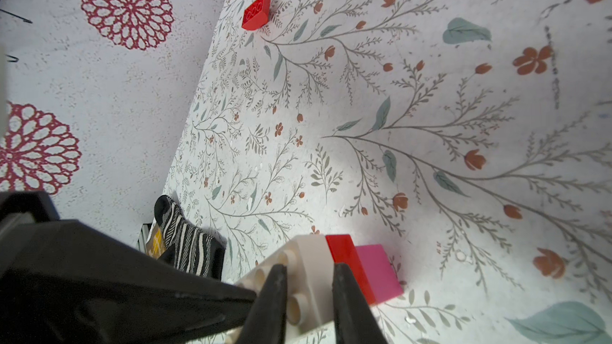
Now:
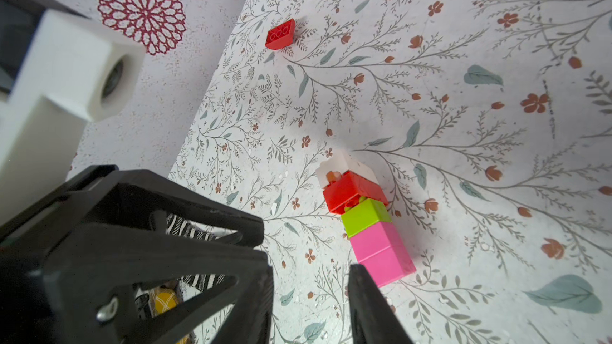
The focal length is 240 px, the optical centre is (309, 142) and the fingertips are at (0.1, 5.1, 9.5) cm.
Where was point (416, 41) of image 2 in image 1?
out of view
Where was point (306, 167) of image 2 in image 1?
[278, 158]
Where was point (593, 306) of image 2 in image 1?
out of view
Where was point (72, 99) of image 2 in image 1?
out of view
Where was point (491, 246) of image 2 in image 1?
[468, 256]
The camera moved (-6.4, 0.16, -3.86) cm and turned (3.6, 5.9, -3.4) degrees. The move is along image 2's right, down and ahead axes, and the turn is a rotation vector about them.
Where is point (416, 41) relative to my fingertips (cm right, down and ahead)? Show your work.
In image 1: out of view, so can't triangulate
Depth by eye ≈ 27.4 cm
Right of the camera ≈ 12.1 cm
Down from the camera ≈ -10.7 cm
Offset = (right, down, depth) - fingertips = (12.1, -10.7, 27.4) - (0.1, 5.1, 9.5) = (12.0, -15.8, 17.9) cm
If I closed now, would that point be between the fingertips? no
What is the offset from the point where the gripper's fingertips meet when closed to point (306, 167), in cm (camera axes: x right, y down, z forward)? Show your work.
In image 1: (278, 158)
Lens distortion: small
Corrected for the turn = (278, 158) rotated by (-3.6, -5.9, 3.4) degrees = (251, 171)
Disparity in x = 251 - 306 = -55 px
Pixels from centre = 251 - 309 = -58 px
Depth = (focal length * move right - pixels from centre * move ahead) / disparity = (240 * (-6.4) - (-58) * (-3.86)) / (-55) = (-1536 - 223.88) / (-55) = -1759.88 / (-55) = 32.0 cm
Right of the camera ≈ -0.4 cm
Down from the camera ≈ 3.1 cm
Offset = (right, down, depth) - fingertips = (-0.4, 3.1, 32.0) - (0.1, 5.1, 9.5) = (-0.5, -2.0, 22.5) cm
If I closed now, would that point be between the fingertips? no
